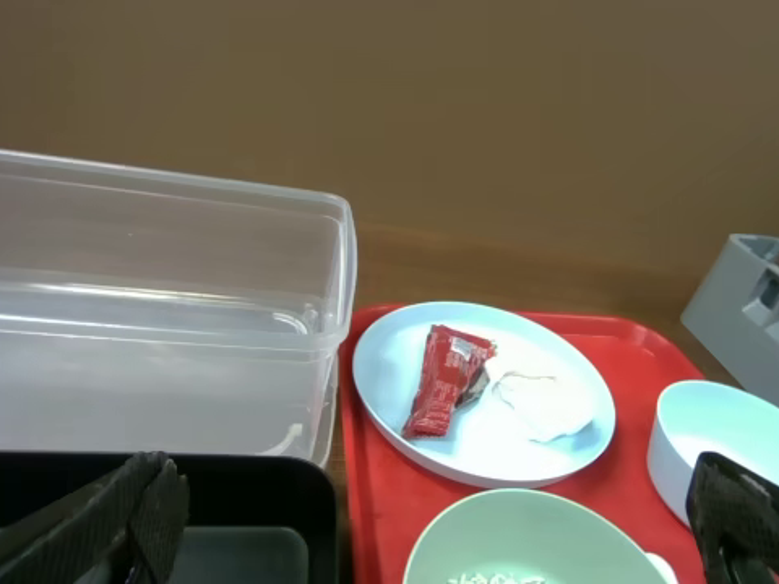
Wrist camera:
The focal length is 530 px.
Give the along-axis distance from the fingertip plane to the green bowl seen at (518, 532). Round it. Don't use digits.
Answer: eleven centimetres
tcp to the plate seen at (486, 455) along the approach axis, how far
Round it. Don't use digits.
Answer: eighteen centimetres
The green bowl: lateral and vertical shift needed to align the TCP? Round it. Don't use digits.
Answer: four centimetres to the right / fifteen centimetres down
